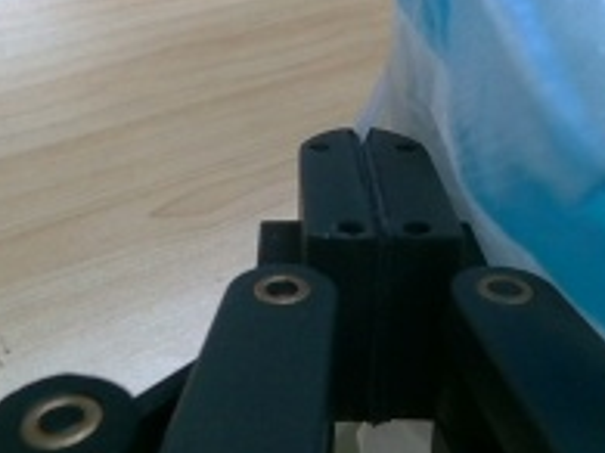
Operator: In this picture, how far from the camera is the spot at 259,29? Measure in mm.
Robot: 353
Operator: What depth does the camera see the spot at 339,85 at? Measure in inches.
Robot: 13.8
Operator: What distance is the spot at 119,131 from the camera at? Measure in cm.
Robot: 28.9
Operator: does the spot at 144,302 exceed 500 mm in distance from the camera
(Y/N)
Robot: N
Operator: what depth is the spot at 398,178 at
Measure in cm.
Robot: 9.9
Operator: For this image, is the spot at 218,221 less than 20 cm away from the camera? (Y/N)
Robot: N
